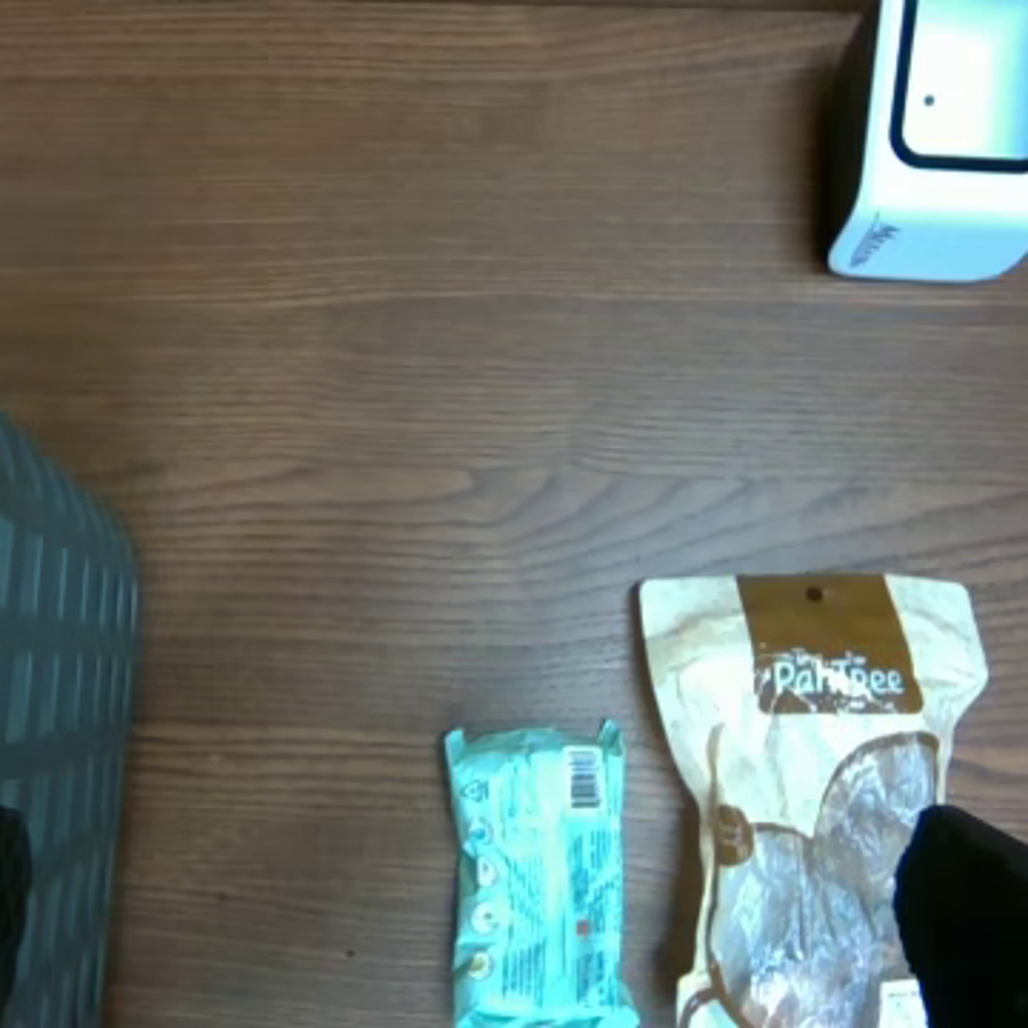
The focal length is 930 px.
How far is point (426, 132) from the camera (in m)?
0.473
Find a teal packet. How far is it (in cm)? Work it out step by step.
Location: (538, 780)
Edges: (462, 880), (622, 875)
Apparent span = √((622 − 462)² + (880 − 875)²) = 160 px
Actual span ≈ 6.7 cm
Depth = focal length × actual span ÷ apparent span = 930 × 6.7 ÷ 160 = 38.9 cm
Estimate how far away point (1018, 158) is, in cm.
39.6
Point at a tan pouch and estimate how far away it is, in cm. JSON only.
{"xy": [815, 669], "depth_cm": 39.1}
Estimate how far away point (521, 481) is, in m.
0.440
